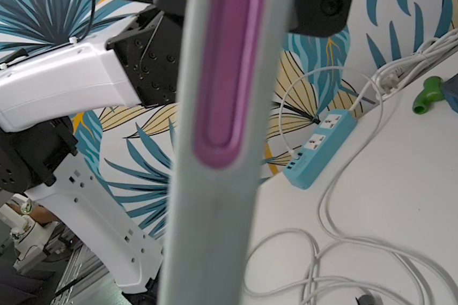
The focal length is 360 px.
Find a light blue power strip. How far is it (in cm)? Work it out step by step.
Pixel: (336, 127)
Endpoints: (292, 184), (347, 111)
Apparent span = sqrt((347 - 292)**2 + (184 - 111)**2) = 91 px
Actual span ~ 16.3 cm
Depth = focal length * actual span / apparent span = 360 * 16.3 / 91 = 64.5 cm
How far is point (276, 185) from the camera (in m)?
0.702
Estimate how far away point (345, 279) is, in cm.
45.8
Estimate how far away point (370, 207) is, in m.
0.516
